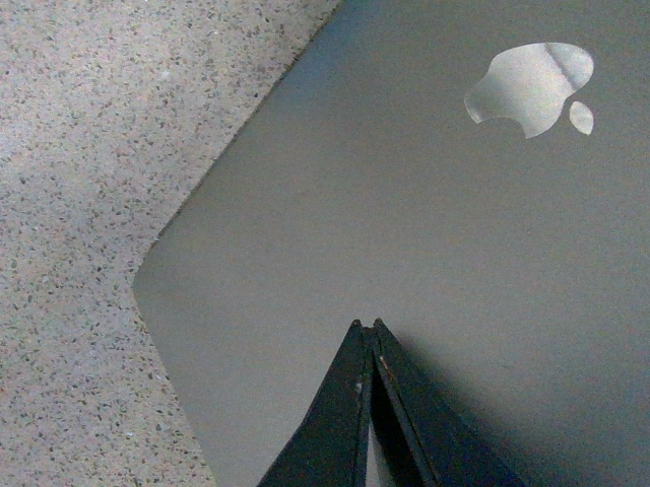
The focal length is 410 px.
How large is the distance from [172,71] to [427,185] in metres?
0.154

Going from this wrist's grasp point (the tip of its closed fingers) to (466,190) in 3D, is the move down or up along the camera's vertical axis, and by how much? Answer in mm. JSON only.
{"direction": "up", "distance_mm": 37}

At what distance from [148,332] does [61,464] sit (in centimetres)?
8.1

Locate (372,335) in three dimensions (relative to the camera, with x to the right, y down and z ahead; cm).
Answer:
(1.0, 1.9, 8.9)

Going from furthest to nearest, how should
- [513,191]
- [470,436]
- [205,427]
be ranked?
[205,427] > [513,191] > [470,436]

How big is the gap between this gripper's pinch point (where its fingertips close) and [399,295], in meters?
0.016

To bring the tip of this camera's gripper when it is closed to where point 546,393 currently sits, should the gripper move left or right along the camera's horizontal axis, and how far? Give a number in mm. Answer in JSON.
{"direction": "right", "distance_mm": 38}

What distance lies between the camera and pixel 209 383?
0.183 meters

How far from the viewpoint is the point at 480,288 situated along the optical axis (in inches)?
3.75

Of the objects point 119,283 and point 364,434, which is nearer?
point 364,434

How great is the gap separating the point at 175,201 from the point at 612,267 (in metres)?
0.176

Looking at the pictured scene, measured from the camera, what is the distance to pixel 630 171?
0.282 ft

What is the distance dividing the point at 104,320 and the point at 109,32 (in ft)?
0.484

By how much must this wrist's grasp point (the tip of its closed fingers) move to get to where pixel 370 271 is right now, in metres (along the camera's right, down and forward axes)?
(0.004, -0.015, 0.017)

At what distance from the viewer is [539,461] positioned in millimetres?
83

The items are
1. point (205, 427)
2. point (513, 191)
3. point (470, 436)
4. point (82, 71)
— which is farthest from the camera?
point (82, 71)

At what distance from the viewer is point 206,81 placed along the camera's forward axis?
197 millimetres

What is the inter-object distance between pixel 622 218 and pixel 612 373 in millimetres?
32

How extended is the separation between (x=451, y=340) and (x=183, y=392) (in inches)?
5.50

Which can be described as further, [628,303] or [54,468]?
[54,468]

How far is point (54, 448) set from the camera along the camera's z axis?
0.655 ft

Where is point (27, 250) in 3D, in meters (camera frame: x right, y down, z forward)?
(-0.155, 0.000, 0.209)

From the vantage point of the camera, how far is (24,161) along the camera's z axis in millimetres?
213

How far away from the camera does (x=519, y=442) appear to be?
8.5cm

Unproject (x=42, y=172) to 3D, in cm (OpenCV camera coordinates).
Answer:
(-14.8, -4.0, 21.0)

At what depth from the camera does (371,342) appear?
87mm

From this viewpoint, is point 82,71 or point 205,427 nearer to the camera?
point 205,427
